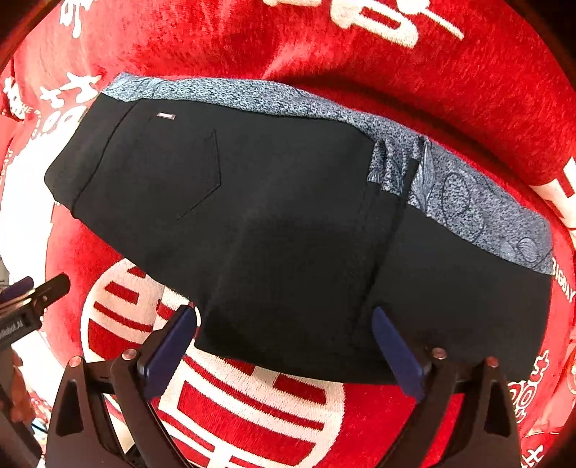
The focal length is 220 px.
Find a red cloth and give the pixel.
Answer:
[360, 47]

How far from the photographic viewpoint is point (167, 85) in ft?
0.49

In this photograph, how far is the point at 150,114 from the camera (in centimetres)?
14.9

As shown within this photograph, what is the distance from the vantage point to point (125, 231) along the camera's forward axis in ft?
0.44

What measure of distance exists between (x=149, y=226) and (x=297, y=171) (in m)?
0.10

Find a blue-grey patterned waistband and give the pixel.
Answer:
(468, 201)

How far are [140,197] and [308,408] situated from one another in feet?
0.59

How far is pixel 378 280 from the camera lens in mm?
115

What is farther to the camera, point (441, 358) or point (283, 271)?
point (283, 271)

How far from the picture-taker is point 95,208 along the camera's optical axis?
13.5cm

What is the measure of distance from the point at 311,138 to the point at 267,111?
42 millimetres

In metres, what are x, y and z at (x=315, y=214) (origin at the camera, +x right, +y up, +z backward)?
(0.018, 0.016, -0.123)

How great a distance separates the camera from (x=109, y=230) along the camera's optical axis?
135 millimetres

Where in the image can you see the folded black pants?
(273, 223)

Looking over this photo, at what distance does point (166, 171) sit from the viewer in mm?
137

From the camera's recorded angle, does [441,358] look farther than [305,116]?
No

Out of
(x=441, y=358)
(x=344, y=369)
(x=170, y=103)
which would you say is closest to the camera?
(x=441, y=358)

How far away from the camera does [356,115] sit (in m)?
0.13

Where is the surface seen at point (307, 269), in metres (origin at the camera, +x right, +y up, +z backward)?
(0.013, -0.014, -0.118)
